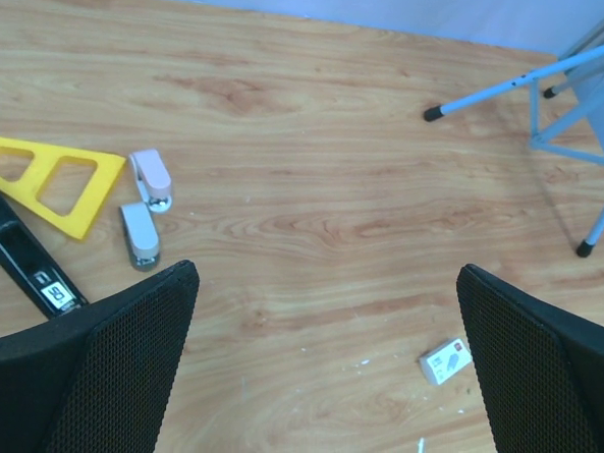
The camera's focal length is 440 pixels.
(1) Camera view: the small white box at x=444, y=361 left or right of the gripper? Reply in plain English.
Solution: Horizontally, the small white box at x=444, y=361 is offset from the gripper to the right.
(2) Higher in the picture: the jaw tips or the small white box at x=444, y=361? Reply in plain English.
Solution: In the picture, the jaw tips appear higher than the small white box at x=444, y=361.
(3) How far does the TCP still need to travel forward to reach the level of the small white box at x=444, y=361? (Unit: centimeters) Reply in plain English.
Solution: The gripper's remaining advance to be level with the small white box at x=444, y=361 is 10.6 centimeters.
